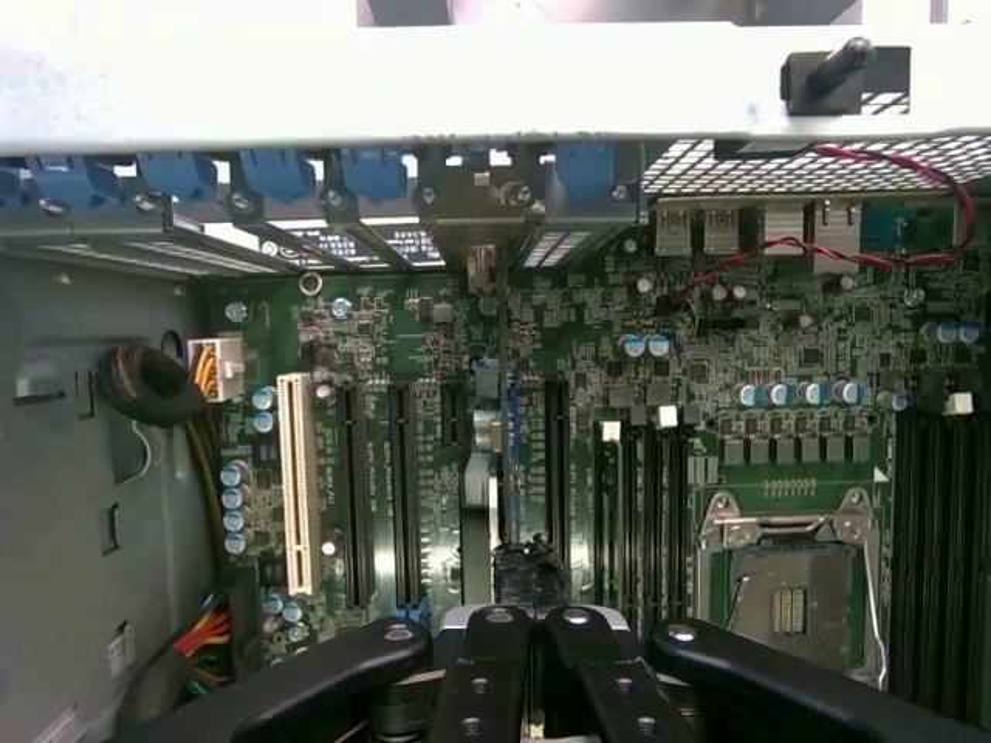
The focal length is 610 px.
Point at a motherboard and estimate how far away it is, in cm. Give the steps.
Pixel: (714, 448)
Edges: (221, 430), (961, 468)
Apparent span = √((961 - 221)² + (468 - 430)²) = 741 px
Real span ≈ 29.9 cm
Depth = focal length × real span / apparent span = 610 × 29.9 / 741 = 24.6 cm
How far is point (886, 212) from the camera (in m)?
0.23
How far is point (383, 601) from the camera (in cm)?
24.8
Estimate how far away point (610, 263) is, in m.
0.24
